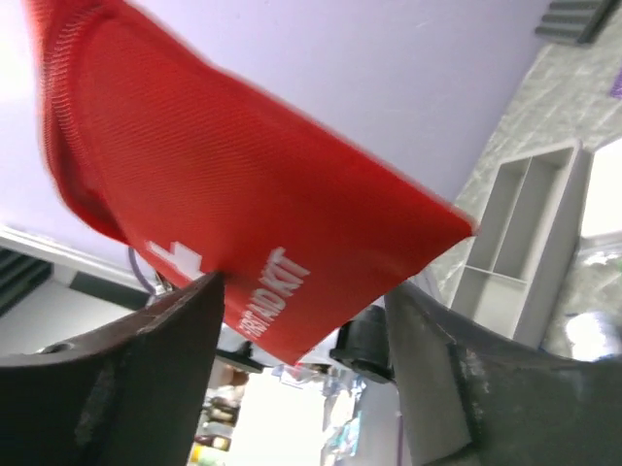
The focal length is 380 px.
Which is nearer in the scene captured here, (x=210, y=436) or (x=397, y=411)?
(x=397, y=411)

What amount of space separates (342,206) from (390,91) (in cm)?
59.5

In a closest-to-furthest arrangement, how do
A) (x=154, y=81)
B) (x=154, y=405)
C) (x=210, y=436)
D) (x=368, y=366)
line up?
(x=154, y=405)
(x=154, y=81)
(x=368, y=366)
(x=210, y=436)

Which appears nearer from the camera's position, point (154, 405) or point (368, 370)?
point (154, 405)

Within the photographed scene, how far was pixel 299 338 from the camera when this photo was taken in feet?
0.562

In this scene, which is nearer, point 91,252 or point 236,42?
point 236,42

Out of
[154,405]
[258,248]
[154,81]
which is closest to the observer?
[154,405]

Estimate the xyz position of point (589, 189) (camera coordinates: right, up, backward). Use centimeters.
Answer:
(24.4, 3.7, -34.0)

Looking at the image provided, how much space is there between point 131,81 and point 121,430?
0.292 feet

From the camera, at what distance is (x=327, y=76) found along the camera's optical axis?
2.096ft

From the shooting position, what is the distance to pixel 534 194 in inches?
16.90

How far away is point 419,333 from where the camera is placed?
0.095 m

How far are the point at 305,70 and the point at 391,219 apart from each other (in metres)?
0.599

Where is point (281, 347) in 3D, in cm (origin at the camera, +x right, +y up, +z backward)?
(-1.8, -5.7, -18.8)

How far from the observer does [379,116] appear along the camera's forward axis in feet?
2.169

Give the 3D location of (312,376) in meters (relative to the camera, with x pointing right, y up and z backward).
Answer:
(-0.016, -0.400, -1.048)

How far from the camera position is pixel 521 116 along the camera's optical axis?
1.804 feet

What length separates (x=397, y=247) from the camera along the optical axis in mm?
108

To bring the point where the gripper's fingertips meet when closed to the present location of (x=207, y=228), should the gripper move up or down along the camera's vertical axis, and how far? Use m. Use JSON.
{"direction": "up", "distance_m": 0.019}

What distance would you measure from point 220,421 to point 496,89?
99.59 inches

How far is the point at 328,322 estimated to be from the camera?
0.150 meters

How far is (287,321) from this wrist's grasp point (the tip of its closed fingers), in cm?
2.5

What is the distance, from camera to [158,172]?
0.125m

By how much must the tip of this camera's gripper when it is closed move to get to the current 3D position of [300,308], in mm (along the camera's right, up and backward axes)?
(-2, -12, -1)

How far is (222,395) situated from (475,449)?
2901 millimetres

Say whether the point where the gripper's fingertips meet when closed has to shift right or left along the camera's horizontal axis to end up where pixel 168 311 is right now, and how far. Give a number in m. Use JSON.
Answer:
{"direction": "left", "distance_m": 0.034}

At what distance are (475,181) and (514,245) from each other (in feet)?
0.729
